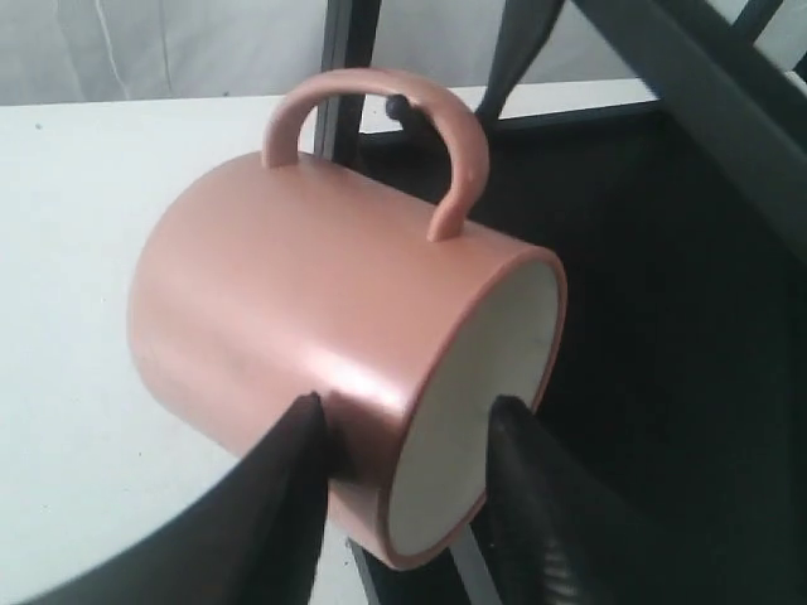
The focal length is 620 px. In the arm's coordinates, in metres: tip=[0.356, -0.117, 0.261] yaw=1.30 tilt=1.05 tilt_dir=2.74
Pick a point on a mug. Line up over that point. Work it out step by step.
Mug: pixel (293, 276)
Going straight down, the gripper lands at: (409, 439)
Gap right in the picture ≈ -0.026 m
Gap up in the picture ≈ 0.029 m
Picture right, in the arm's axes = (cos(yaw), sin(yaw)) = (cos(1.30), sin(1.30)) = (0.267, 0.964)
Picture up, in the arm's axes = (-sin(yaw), cos(yaw)) = (-0.964, 0.267)
Move = gap right × picture right + gap up × picture up = -0.026 × (0.267, 0.964) + 0.029 × (-0.964, 0.267) = (-0.035, -0.017) m
New position = tip + move = (0.356, -0.117) + (-0.035, -0.017) = (0.321, -0.134) m
Distance to move = √((-0.035)² + (-0.017)²) = 0.039 m
Lined up before moving (within 0.02 m)? 0.039 ≥ 0.02, so no
